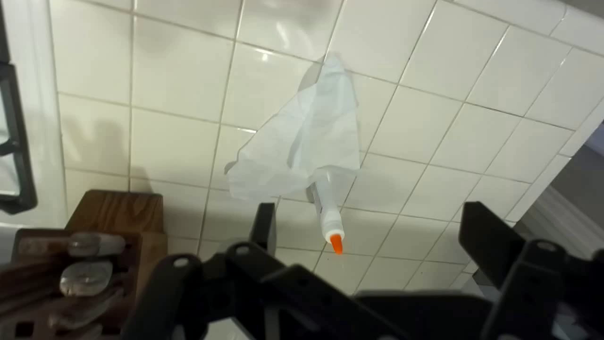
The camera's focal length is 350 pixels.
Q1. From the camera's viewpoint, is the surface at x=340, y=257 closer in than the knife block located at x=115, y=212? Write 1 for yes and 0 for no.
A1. 0

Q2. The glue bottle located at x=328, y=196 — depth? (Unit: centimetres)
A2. About 50.3 centimetres

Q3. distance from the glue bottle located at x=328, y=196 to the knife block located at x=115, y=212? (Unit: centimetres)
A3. About 29.3 centimetres

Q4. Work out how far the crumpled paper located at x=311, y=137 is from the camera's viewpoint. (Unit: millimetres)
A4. About 497 millimetres

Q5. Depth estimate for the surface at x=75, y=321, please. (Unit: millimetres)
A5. About 243 millimetres

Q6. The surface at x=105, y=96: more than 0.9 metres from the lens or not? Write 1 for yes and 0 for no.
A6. 0

